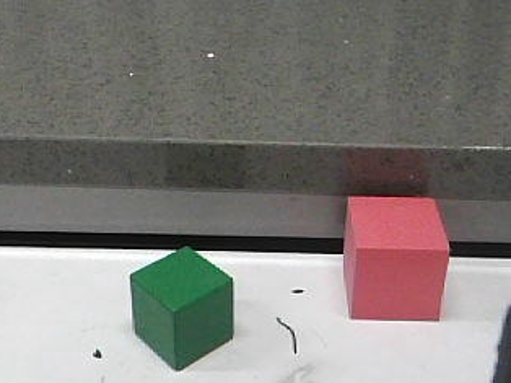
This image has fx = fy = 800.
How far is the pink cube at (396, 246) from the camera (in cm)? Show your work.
Physical size ≈ 8.0 cm
Edges: (396, 198), (396, 318)
Size in pixels = 318 - 198 = 120 px
Distance = focal length · physical size / size in pixels = 800 · 8.0 / 120 = 53.3 cm
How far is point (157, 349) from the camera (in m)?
0.51
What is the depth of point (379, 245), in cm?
50.6
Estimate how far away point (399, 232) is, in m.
0.52
